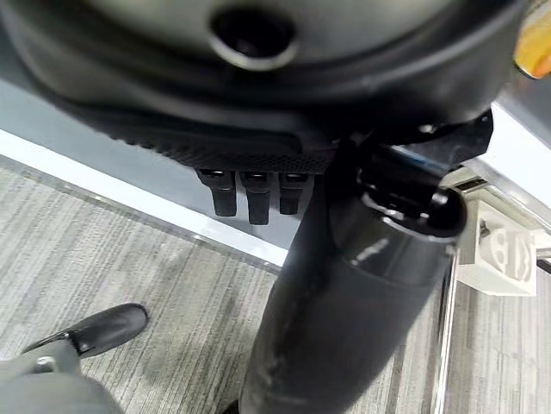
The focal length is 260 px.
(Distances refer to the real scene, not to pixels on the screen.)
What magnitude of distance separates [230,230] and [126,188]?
7.20 inches

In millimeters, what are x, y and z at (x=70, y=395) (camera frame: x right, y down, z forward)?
(-198, 161, 235)

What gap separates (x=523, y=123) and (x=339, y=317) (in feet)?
0.733

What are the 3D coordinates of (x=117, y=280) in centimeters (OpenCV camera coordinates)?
(-34.4, 12.8, 52.9)

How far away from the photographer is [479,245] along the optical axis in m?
0.789

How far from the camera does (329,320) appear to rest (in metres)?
0.067

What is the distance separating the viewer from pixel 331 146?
63 mm

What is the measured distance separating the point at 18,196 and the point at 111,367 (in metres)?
0.372

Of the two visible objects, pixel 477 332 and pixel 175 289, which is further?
pixel 477 332

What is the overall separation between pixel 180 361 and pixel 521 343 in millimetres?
1170

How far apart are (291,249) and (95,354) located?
1.861 ft

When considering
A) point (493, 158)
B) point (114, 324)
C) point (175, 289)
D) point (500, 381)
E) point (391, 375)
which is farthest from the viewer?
point (500, 381)

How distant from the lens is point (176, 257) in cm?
57.8

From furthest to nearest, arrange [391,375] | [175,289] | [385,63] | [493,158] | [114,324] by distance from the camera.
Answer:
[391,375] → [175,289] → [114,324] → [493,158] → [385,63]

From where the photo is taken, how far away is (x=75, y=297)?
49.9 centimetres

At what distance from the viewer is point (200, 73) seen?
0.048m

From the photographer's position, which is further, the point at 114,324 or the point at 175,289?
the point at 175,289

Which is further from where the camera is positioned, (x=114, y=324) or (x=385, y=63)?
(x=114, y=324)

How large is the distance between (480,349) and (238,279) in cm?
85.7

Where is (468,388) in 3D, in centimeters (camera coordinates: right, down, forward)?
(56.7, 53.6, 81.8)

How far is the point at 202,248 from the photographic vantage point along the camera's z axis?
23.69 inches

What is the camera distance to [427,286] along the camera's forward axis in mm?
61

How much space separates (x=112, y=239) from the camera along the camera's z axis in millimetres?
541
